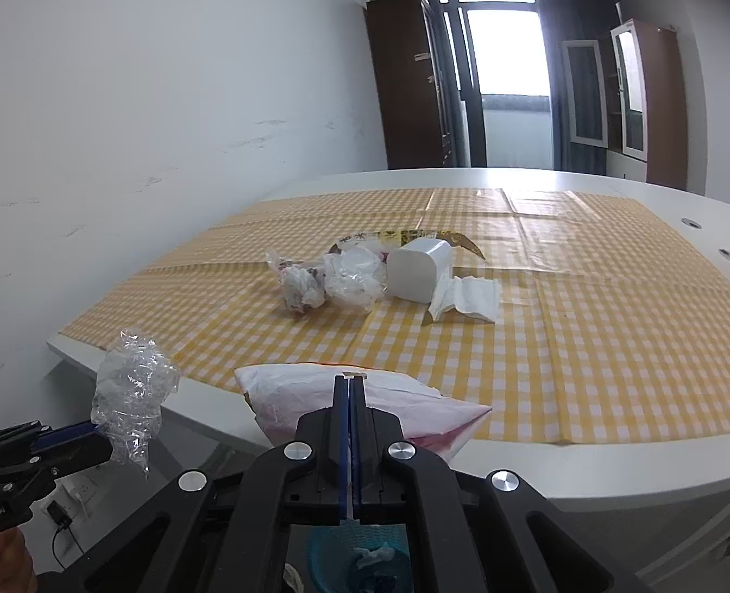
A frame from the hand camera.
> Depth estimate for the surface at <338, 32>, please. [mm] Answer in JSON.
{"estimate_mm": 1556}
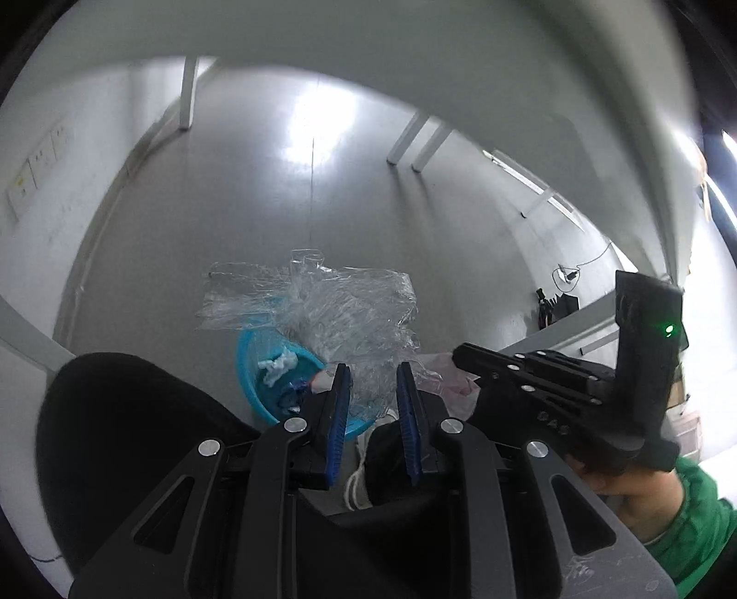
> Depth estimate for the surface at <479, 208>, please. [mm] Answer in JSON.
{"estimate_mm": 1476}
